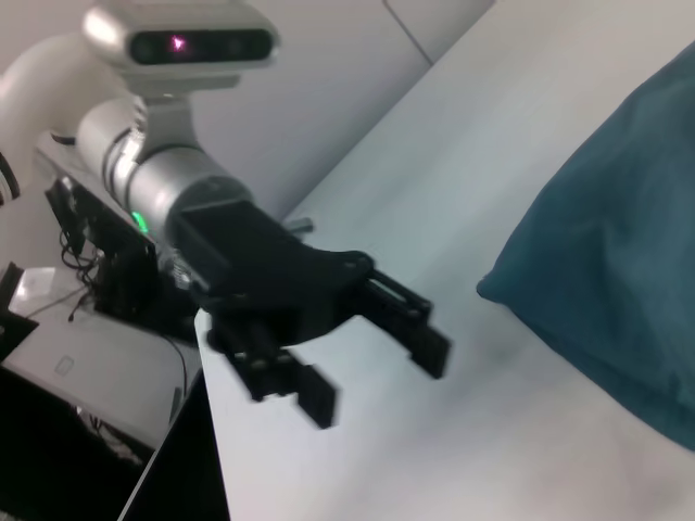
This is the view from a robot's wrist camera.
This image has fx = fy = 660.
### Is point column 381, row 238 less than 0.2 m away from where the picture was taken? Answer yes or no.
no

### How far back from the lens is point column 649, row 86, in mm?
around 381 mm

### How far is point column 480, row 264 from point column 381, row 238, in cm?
around 14.5 cm

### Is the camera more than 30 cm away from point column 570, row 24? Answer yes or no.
yes

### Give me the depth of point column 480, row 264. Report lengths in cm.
around 45.7 cm

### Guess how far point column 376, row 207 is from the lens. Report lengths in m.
around 0.637 m

